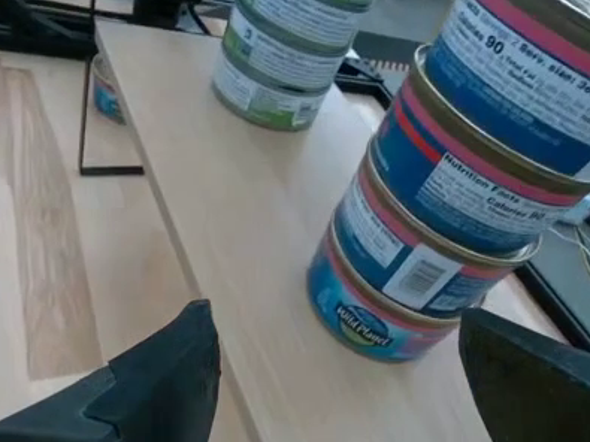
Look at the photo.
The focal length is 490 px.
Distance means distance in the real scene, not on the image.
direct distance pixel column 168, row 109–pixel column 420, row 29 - 445.5 cm
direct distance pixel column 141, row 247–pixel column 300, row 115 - 18.3 cm
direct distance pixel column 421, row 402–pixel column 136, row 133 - 22.1 cm
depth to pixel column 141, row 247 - 42.0 cm
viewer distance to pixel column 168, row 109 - 32.3 cm
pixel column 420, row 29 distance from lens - 430.5 cm
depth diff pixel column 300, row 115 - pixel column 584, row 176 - 19.3 cm
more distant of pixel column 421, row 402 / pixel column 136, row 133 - pixel column 136, row 133
